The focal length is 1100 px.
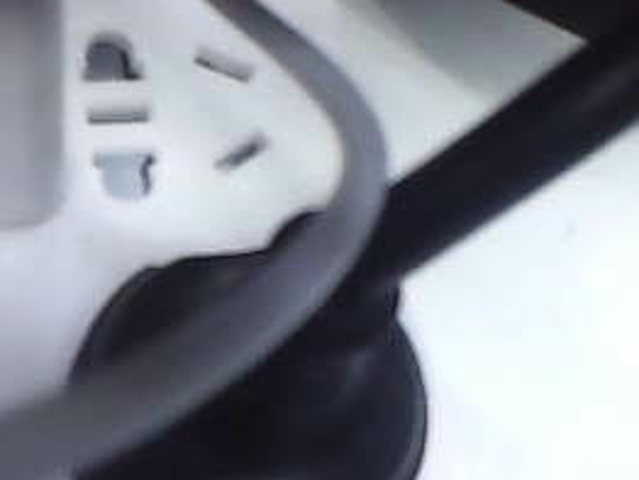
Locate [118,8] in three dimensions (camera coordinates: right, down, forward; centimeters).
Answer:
(-2.7, -3.1, 14.8)

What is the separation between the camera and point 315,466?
0.104 meters

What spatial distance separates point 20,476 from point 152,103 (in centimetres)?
5.2

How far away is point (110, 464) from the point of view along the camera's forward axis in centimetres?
10.8

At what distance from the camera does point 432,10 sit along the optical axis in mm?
195

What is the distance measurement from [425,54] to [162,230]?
7.6 centimetres

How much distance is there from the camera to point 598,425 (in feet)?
0.520

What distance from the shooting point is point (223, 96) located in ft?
0.474

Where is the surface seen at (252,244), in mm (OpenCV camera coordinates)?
(-8, 1, 133)

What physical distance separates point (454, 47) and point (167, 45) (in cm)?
6.3

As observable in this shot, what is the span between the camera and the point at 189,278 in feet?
0.361

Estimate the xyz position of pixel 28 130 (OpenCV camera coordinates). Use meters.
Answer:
(-0.029, -0.011, 0.111)

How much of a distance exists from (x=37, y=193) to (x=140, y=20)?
0.036 meters

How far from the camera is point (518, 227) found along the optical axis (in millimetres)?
174

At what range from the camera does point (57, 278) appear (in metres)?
0.124

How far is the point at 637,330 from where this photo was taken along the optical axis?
16.8cm

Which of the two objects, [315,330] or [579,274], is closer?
[315,330]

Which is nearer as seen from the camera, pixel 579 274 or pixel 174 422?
pixel 174 422

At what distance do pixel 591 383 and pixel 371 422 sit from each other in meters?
0.065
